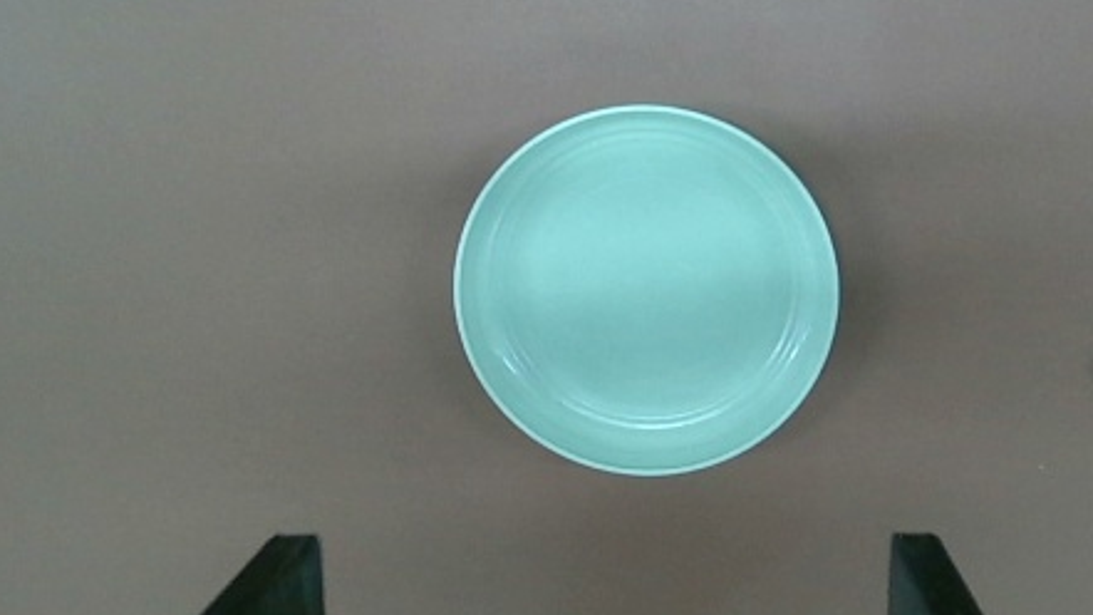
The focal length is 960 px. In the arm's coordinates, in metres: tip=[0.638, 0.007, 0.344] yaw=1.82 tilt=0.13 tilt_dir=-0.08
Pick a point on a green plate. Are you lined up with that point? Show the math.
Green plate: at (648, 269)
Spot straight below the gripper: (677, 174)
Error right in the picture ≈ -0.016 m
Error up in the picture ≈ -0.051 m
Picture right, in the arm's axes = (cos(yaw), sin(yaw)) = (cos(1.82), sin(1.82)) = (-0.247, 0.969)
Picture up, in the arm's axes = (-sin(yaw), cos(yaw)) = (-0.969, -0.247)
Move = error right · picture right + error up · picture up = -0.016 · (-0.247, 0.969) + (-0.051) · (-0.969, -0.247) = (0.053, -0.003) m
New position = tip + move = (0.638, 0.007) + (0.053, -0.003) = (0.691, 0.004) m
Length of the move = √(0.053² + (-0.003)²) = 0.053 m
Lined up (within 0.02 m)? 0.053 ≥ 0.02, so no
